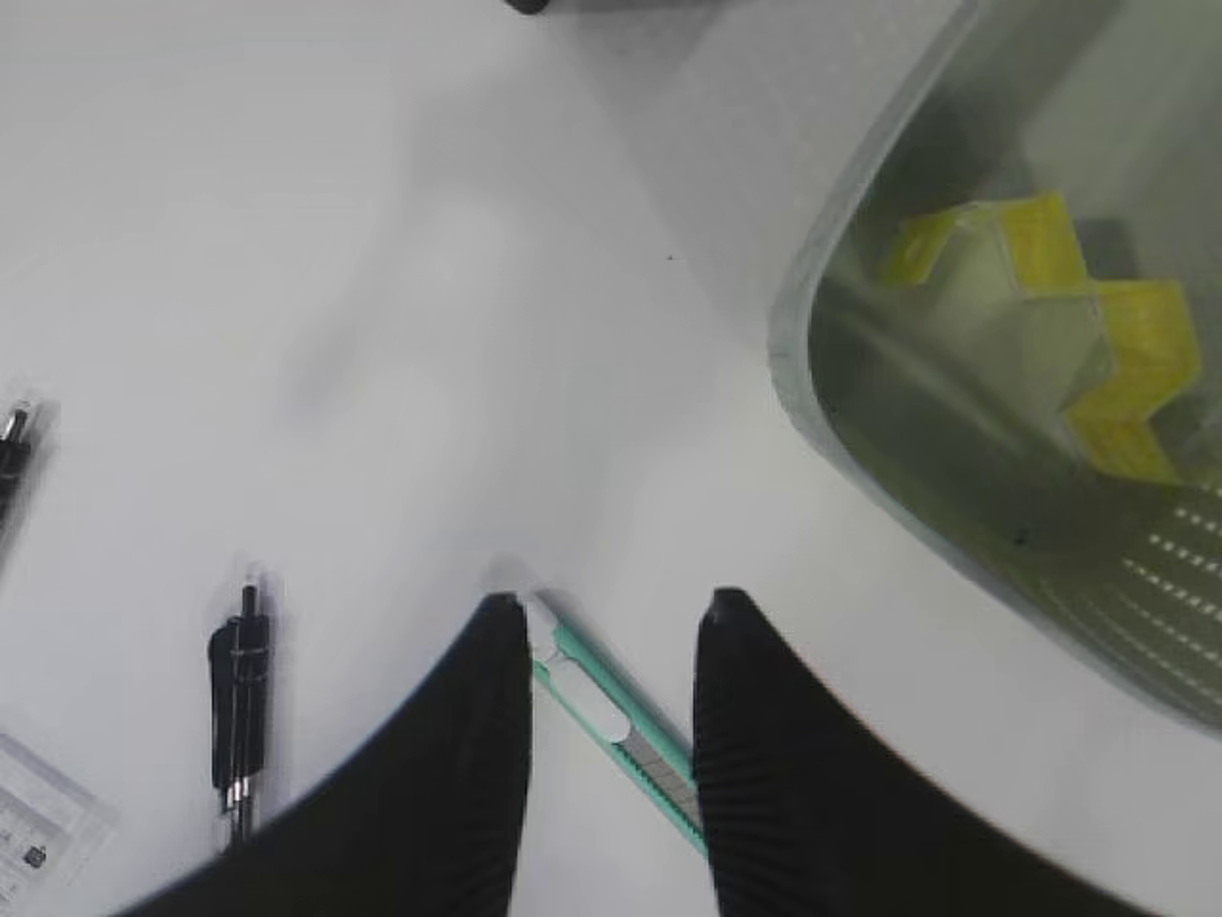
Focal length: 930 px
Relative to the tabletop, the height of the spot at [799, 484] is 0.0 cm.
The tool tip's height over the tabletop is 14.9 cm.
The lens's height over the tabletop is 26.9 cm.
